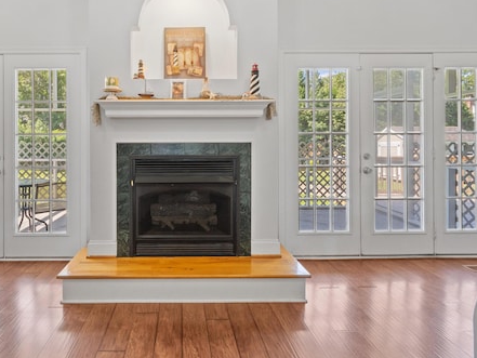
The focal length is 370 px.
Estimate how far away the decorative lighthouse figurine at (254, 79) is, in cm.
316.4
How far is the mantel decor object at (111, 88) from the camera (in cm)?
311.3
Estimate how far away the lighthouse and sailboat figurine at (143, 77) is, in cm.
325.8
